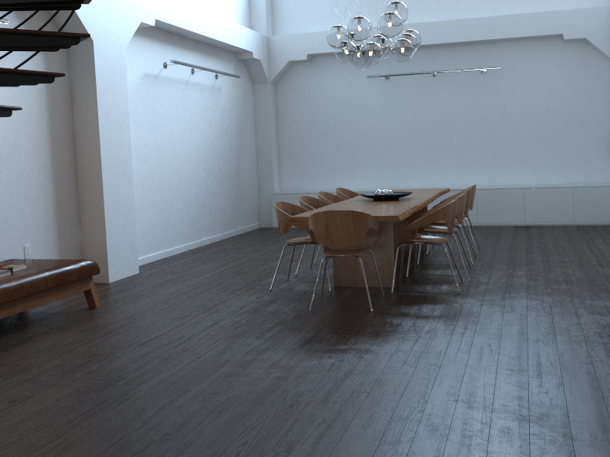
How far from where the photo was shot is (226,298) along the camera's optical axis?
6.42m

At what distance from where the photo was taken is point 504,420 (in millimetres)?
3299

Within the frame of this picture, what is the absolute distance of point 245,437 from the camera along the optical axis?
326 cm

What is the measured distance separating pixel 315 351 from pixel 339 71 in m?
8.28

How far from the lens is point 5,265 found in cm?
574

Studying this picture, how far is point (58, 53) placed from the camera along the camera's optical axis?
717cm

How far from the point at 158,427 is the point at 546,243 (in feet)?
22.5

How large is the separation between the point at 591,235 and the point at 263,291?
5.31m

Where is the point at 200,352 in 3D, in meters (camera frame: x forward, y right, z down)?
(4.69, -0.69, 0.83)

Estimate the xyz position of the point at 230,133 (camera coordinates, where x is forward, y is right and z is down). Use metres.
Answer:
(11.29, -1.21, -1.54)

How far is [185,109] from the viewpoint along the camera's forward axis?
9826mm

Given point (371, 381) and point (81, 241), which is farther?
point (81, 241)

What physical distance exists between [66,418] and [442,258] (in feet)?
17.6

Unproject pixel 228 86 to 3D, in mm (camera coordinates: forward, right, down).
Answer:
(11242, -1229, -2292)

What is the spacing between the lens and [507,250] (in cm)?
852

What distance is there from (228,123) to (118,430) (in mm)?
8267

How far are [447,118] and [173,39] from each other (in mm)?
4755

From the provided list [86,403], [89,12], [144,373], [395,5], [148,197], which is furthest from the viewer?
[148,197]

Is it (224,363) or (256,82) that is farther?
(256,82)

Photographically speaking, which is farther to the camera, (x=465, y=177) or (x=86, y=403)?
(x=465, y=177)

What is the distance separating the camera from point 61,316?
237 inches

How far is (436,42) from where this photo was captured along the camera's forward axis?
11.2 meters

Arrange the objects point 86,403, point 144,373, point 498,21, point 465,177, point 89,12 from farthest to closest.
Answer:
1. point 465,177
2. point 498,21
3. point 89,12
4. point 144,373
5. point 86,403
